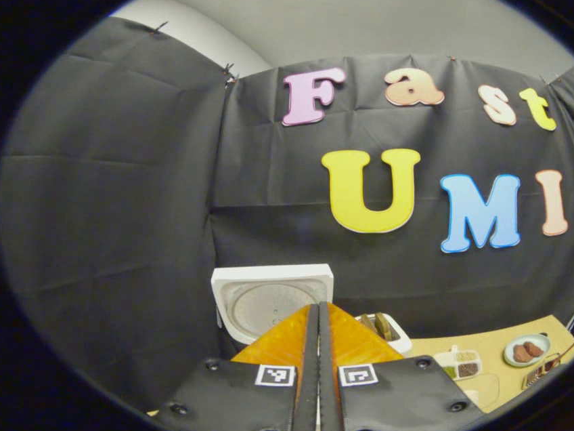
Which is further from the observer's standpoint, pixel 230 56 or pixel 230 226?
pixel 230 56

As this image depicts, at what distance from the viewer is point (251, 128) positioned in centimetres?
100.1

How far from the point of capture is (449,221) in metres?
0.632

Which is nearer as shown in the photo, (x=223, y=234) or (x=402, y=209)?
(x=402, y=209)

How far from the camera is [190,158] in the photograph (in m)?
0.922

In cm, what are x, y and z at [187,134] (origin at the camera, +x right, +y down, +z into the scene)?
(-49.0, -43.1, 89.7)

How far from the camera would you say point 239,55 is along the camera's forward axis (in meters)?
1.881

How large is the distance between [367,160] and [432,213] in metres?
0.341

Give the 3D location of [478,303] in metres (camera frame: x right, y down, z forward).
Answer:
(0.797, 0.445, 0.576)

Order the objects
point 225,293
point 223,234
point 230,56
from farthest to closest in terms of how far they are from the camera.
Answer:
point 230,56 > point 223,234 > point 225,293

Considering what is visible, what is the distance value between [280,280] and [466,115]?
98.4cm

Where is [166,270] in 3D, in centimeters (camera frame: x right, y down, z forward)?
(-51.0, 25.9, 78.0)

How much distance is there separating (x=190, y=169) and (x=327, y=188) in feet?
2.083

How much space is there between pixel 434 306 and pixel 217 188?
1.173 metres

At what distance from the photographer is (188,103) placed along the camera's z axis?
34.33 inches

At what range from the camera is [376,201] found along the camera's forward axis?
2.472 ft

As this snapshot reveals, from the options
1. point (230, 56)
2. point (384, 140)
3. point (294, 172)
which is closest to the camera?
point (384, 140)

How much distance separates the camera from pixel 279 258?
90.6 cm

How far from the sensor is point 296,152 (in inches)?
35.16

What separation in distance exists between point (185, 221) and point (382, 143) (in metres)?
0.909

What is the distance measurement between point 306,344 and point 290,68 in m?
1.322

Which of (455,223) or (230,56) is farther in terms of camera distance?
(230,56)

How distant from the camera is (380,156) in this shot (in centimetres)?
74.6
